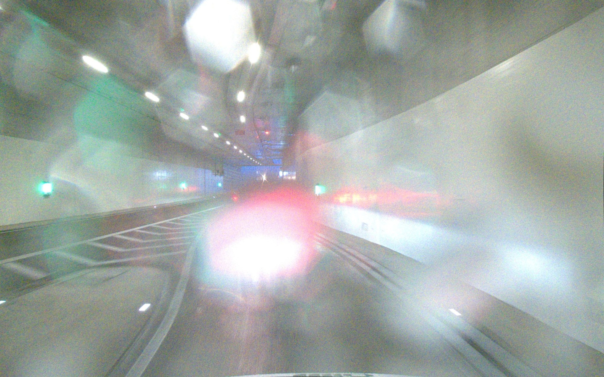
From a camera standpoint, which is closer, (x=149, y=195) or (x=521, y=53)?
(x=521, y=53)

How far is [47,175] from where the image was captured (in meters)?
20.5

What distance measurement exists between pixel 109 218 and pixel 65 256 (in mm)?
13508

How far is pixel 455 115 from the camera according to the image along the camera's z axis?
331 inches

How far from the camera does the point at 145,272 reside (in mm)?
8983

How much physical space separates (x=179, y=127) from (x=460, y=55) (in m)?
25.8

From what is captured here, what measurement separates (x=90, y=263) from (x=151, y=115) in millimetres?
17785

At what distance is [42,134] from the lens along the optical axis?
20.2 metres

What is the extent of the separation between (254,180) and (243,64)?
24.2 ft

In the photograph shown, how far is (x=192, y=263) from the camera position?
33.5 feet

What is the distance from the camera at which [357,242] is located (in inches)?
542

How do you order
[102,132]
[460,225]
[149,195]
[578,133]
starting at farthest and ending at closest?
[149,195] → [102,132] → [460,225] → [578,133]

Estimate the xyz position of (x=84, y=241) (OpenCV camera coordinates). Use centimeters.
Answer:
(-626, 150, 1431)

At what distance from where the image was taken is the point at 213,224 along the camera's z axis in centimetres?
2043

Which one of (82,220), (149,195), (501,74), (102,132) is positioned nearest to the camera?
(501,74)

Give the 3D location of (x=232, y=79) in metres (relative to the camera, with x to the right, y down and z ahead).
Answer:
(-2.52, -3.44, 17.19)

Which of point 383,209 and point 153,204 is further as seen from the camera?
point 153,204

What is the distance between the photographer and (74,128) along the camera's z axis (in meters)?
23.1

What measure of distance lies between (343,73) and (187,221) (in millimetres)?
9553

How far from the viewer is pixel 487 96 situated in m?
7.19

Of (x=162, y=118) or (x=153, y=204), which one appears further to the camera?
(x=153, y=204)

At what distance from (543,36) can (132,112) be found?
22.8 metres

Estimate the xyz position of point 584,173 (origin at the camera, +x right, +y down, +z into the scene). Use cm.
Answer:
(271, -11, 496)
